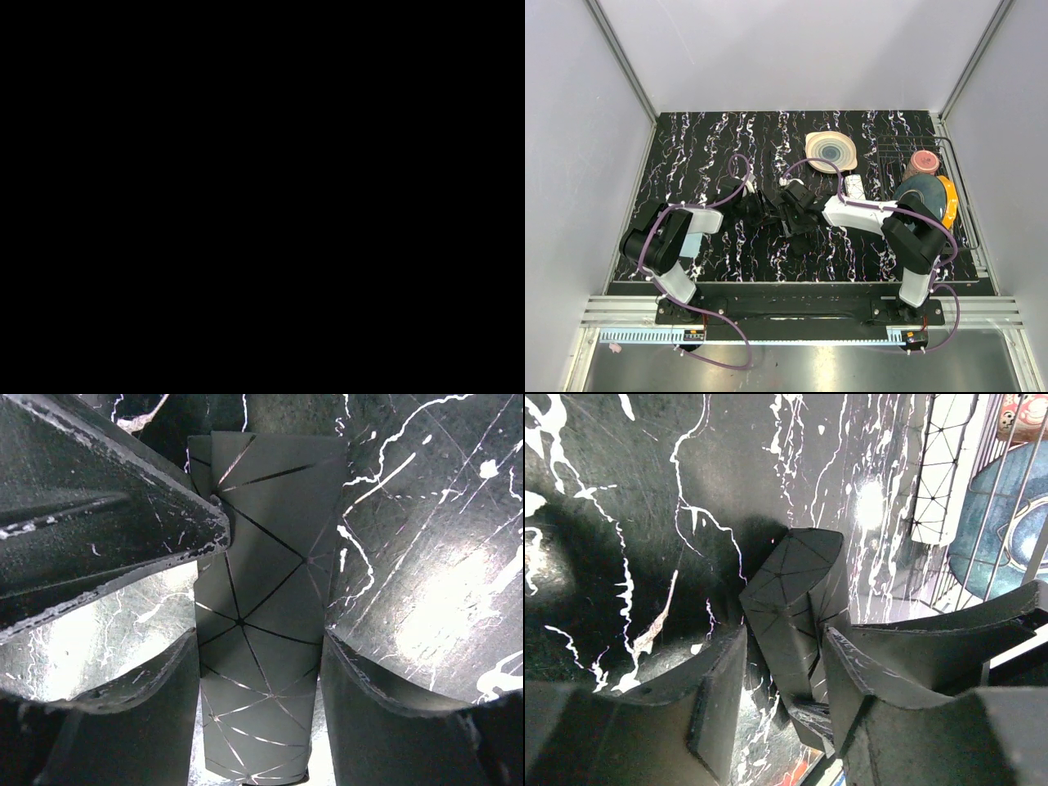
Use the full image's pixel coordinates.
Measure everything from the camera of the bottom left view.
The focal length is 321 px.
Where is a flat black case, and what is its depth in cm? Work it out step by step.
Pixel: (261, 599)
Endpoints: (195, 608), (324, 608)
Span in the image = 324 - 195 = 129 px
True span ≈ 5.2 cm
Distance from the camera = focal length · true span / span in the image = 321 · 5.2 / 129 = 12.9 cm
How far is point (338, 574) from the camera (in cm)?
14.9
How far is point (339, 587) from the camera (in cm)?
15.1
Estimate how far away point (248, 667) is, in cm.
13.8
